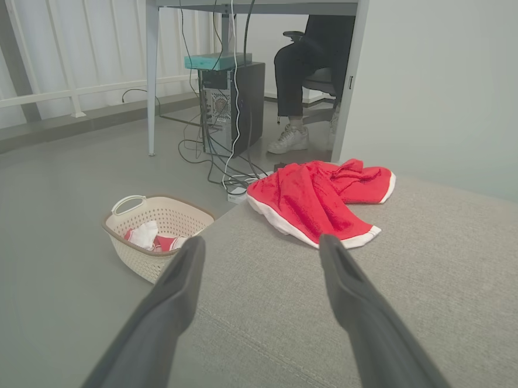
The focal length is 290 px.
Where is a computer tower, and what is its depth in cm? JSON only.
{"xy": [218, 85], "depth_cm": 144.5}
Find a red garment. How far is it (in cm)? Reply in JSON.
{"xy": [299, 197], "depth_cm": 40.9}
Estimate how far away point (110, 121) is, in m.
2.186
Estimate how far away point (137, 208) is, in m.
0.888
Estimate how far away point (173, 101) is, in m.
2.595
